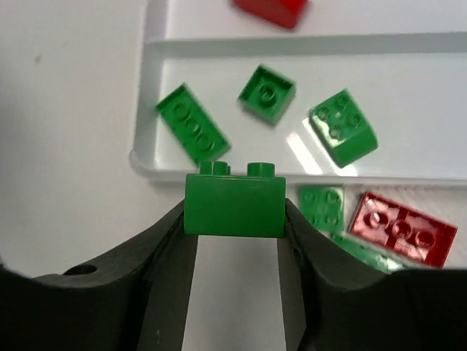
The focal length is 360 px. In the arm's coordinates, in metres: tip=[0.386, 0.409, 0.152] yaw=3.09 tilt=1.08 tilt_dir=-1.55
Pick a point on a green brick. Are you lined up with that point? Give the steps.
Green brick: at (226, 204)
Going straight down, the gripper lands at: (238, 206)
Error right in the image: about 0.002 m
Error up in the image: about -0.002 m
Image right, in the arm's axes = (cos(yaw), sin(yaw)) = (cos(3.09), sin(3.09)) = (-0.999, 0.052)
Image up, in the arm's axes = (-sin(yaw), cos(yaw)) = (-0.052, -0.999)
Move = error right * image right + error up * image up = 0.002 * (-0.999, 0.052) + (-0.002) * (-0.052, -0.999) = (-0.002, 0.002) m
Target = tip + move = (0.386, 0.409) + (-0.002, 0.002) = (0.384, 0.411) m
Length of the move = sqrt((-0.002)^2 + 0.002^2) = 0.003 m
Lined up (within 0.02 m)? 0.003 < 0.02, so yes
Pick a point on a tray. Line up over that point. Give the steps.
Tray: at (462, 124)
Going straight down, the gripper lands at: (238, 206)
Error right in the image: about 0.144 m
Error up in the image: about 0.068 m
Image right, in the arm's axes = (cos(yaw), sin(yaw)) = (cos(3.09), sin(3.09)) = (-0.999, 0.052)
Image up, in the arm's axes = (-sin(yaw), cos(yaw)) = (-0.052, -0.999)
Move = error right * image right + error up * image up = 0.144 * (-0.999, 0.052) + 0.068 * (-0.052, -0.999) = (-0.147, -0.060) m
Target = tip + move = (0.386, 0.409) + (-0.147, -0.060) = (0.239, 0.349) m
Length of the move = sqrt((-0.147)^2 + (-0.060)^2) = 0.159 m
Lined up already (within 0.02 m)? 0.159 >= 0.02, so no
